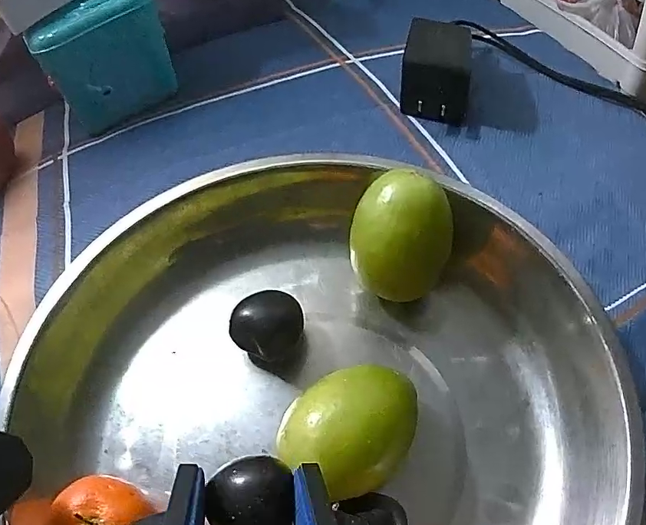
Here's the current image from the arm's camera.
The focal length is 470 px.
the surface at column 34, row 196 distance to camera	10 inches
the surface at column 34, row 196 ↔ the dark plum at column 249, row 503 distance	9 inches
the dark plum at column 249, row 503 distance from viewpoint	4 inches
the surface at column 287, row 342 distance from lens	7 inches
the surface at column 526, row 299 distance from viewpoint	7 inches
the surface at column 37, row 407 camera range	6 inches
